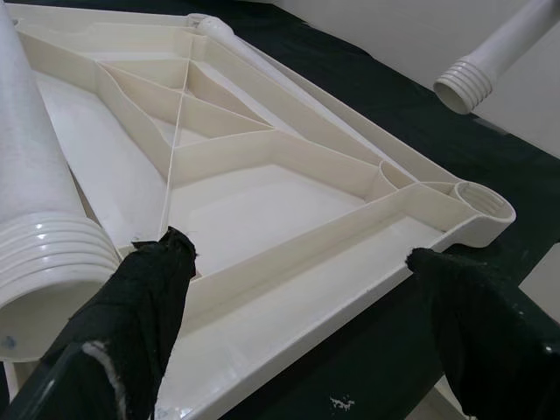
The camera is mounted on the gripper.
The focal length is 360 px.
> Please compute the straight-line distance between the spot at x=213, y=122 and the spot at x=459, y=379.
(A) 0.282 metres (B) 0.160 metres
A
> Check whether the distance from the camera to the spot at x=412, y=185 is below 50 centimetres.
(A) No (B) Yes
B
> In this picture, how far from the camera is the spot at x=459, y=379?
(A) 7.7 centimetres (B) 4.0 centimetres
A
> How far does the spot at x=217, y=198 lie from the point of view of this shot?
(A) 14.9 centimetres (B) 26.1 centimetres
B
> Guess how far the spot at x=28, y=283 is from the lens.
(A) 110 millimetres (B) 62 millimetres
A
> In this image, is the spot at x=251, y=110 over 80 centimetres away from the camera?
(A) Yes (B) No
B
